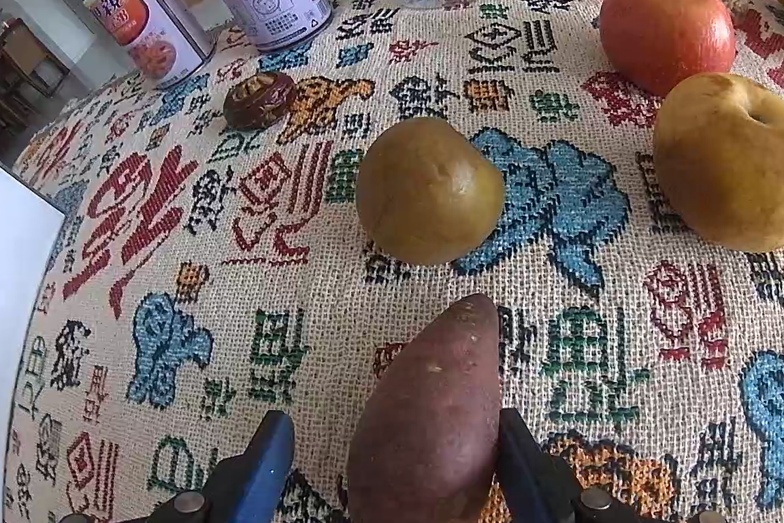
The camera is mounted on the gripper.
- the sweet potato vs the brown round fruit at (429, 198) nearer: The sweet potato
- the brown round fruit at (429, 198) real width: 46 millimeters
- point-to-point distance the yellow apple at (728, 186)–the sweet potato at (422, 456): 114 millimeters
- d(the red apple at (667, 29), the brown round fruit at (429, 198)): 128 millimeters
